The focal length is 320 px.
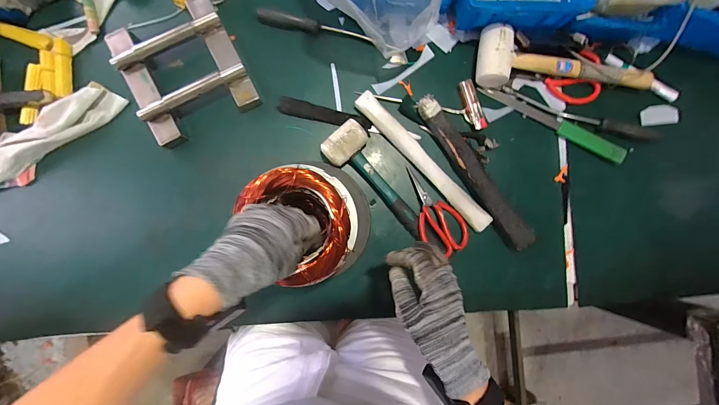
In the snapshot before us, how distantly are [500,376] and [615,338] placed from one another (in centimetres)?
44.5

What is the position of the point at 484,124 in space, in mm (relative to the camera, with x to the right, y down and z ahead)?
(213, -133, 540)

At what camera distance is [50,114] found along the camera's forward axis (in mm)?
484

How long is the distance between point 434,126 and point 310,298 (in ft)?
1.16

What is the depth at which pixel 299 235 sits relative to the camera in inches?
12.79

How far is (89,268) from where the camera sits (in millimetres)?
544

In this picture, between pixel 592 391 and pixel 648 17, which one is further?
pixel 592 391

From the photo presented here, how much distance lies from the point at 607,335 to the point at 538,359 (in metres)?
0.27

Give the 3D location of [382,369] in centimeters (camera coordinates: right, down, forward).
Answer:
(3.5, 25.7, 48.8)

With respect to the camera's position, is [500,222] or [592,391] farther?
[592,391]

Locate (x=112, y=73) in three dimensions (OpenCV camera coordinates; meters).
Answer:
(-0.408, -0.213, 0.522)

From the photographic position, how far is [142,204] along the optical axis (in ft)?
1.81

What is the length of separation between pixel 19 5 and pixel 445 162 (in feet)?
2.38

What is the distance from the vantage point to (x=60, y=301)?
53.8 centimetres

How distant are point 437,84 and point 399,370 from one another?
0.47m

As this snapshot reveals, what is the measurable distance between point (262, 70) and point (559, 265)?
60.7 centimetres

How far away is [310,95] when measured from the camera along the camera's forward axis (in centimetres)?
54.3

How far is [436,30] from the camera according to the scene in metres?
0.54

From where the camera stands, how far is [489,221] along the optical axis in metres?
0.52

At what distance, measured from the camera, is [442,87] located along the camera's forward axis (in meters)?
0.55

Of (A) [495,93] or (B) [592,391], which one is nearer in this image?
(A) [495,93]
